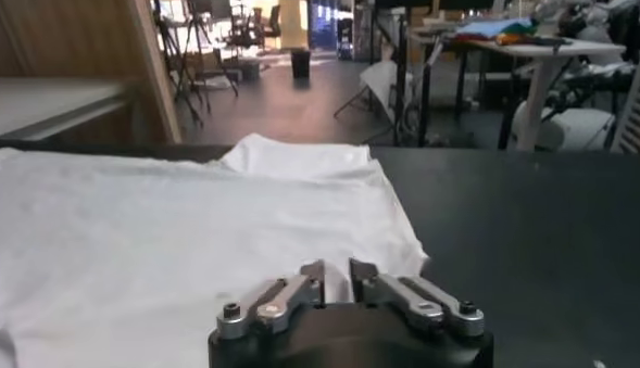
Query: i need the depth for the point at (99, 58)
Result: 4 ft
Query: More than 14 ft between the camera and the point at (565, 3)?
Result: no
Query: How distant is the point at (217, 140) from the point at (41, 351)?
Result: 9 ft
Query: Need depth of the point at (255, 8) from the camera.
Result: 19 ft
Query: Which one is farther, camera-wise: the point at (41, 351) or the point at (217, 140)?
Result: the point at (217, 140)
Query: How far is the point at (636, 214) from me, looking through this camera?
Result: 1 ft
